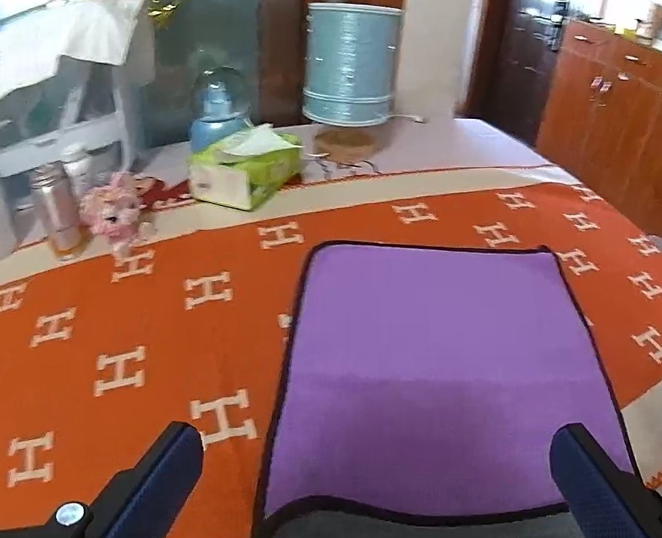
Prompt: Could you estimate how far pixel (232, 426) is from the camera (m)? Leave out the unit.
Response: 0.287

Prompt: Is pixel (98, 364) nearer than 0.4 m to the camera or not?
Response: Yes

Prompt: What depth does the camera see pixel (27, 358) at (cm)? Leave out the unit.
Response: 32.4

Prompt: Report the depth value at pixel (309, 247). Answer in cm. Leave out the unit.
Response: 46.1

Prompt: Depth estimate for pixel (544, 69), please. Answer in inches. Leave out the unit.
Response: 98.9

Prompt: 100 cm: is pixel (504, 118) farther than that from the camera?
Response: Yes

